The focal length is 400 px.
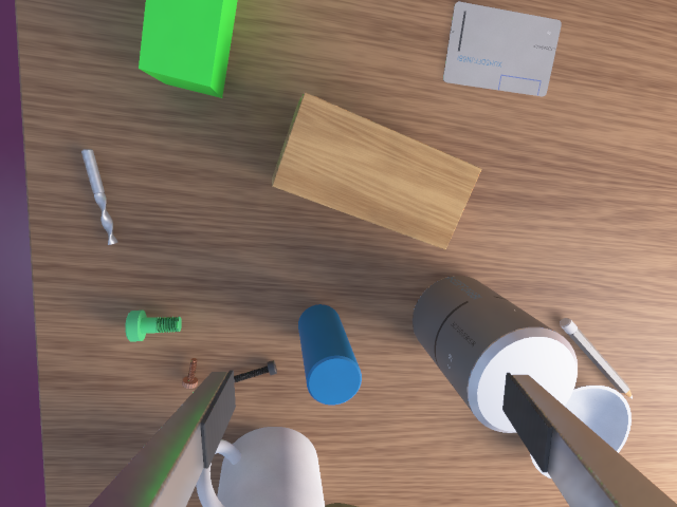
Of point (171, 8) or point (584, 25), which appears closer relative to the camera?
point (171, 8)

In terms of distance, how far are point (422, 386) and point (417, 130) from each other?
0.223 m

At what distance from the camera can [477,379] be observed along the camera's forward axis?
0.791 feet

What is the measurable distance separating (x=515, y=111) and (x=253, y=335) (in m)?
0.274

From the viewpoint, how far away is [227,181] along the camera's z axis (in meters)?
0.294

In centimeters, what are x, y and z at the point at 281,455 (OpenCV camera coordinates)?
(-4.5, 16.1, 32.1)

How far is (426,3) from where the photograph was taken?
11.19 inches

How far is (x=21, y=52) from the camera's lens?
254 mm

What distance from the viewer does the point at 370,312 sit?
339 millimetres

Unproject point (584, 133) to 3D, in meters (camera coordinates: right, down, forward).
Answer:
(0.201, -0.098, 0.328)

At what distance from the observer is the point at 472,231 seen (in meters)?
0.335

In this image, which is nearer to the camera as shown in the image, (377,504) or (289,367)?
(289,367)

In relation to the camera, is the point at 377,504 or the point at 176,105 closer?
the point at 176,105

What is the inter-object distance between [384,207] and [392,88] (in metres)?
0.100

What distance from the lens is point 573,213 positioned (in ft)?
1.134

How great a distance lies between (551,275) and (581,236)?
4.2 cm

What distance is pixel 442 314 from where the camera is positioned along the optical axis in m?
0.297
